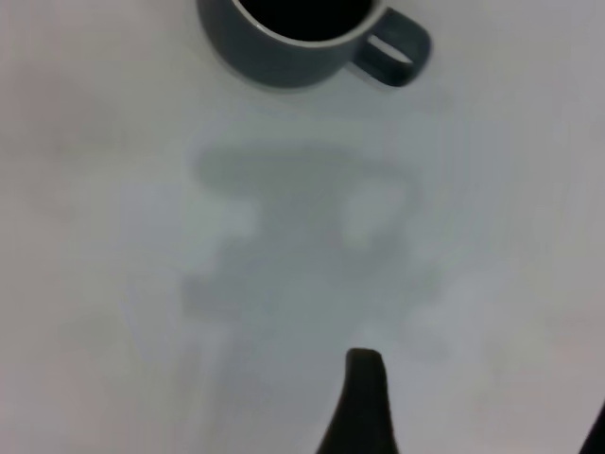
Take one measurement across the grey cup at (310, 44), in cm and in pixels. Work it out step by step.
Physical size ≈ 13.2 cm
Edge pixels: (211, 44), (430, 44)
Size in pixels = 430 − 211 = 219 px
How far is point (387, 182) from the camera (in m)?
0.362
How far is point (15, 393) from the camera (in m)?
0.326
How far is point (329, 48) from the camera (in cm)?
26.1
